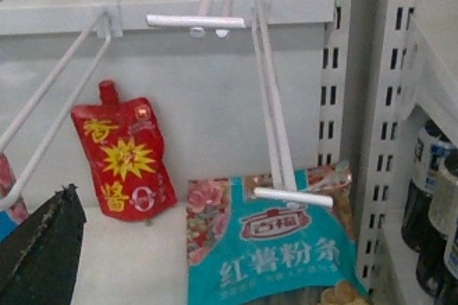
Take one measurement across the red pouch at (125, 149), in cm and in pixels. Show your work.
Physical size ≈ 8.7 cm
Endpoints: (90, 161), (161, 138)
Size in the image = √((161 - 90)² + (161 - 138)²) = 75 px
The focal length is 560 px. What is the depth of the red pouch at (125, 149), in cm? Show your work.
Depth = focal length × physical size / size in the image = 560 × 8.7 / 75 = 65.0 cm
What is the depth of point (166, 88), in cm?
62.4
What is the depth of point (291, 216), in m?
0.612
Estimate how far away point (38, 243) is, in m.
0.082
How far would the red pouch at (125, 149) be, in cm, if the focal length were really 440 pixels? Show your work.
Depth = focal length × physical size / size in the image = 440 × 8.7 / 75 = 51.0 cm
